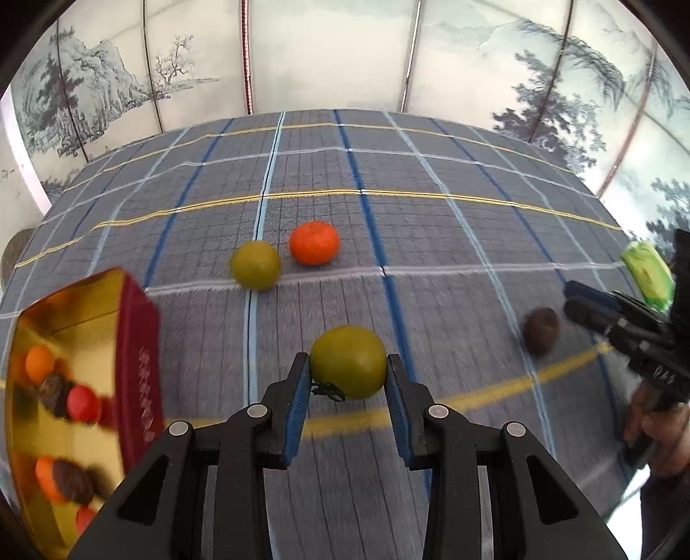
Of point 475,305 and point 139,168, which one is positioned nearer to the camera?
point 475,305

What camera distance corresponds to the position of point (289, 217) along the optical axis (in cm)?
23.9

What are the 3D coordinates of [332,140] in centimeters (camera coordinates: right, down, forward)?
(-2.0, -22.5, 34.8)

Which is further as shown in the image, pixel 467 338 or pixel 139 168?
pixel 139 168

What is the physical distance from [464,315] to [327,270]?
11.3cm

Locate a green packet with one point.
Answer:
[647, 276]

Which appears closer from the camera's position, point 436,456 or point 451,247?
point 436,456

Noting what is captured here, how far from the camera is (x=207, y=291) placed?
18.6cm

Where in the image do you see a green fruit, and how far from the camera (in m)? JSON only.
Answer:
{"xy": [348, 361], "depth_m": 0.104}

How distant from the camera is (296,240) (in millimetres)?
190

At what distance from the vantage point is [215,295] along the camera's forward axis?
185 mm

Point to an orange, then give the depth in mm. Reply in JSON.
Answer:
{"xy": [314, 242], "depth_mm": 188}

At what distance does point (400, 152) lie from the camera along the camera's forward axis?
0.341m

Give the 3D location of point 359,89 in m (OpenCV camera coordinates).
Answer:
(0.044, -0.632, 0.653)

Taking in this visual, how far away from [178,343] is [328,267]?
12.9 cm

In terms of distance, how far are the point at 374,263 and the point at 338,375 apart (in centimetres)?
12.6

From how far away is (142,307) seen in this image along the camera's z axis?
14.5 centimetres

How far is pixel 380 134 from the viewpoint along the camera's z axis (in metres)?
0.377

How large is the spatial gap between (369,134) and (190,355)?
395mm

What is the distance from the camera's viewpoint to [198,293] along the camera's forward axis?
185 mm
